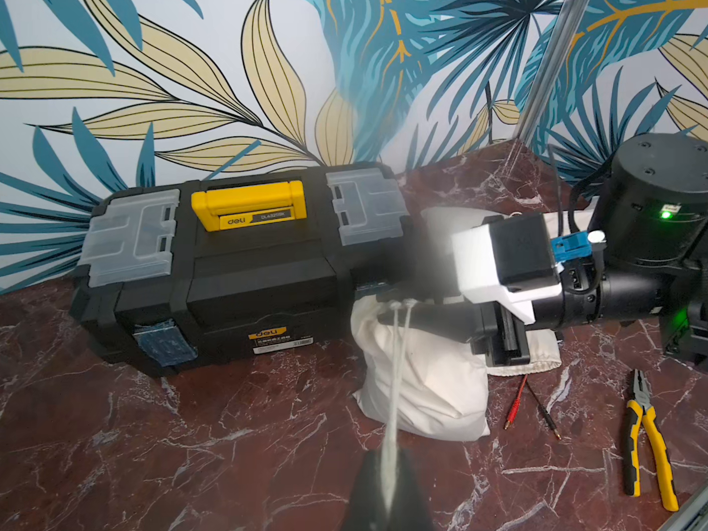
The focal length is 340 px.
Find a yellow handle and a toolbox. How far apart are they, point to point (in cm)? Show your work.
Yellow handle: at (664, 469), depth ≈ 45.5 cm
Toolbox: at (229, 269), depth ≈ 38.8 cm
Gap in the image plane ≈ 61.2 cm
Depth gap = 45.5 - 38.8 = 6.7 cm
Straight-line distance = sqrt(gap in the image plane^2 + depth gap^2) = sqrt(61.2^2 + 6.7^2) = 61.6 cm
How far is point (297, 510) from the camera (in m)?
0.413
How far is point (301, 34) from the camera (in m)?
0.508
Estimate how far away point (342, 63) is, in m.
0.569
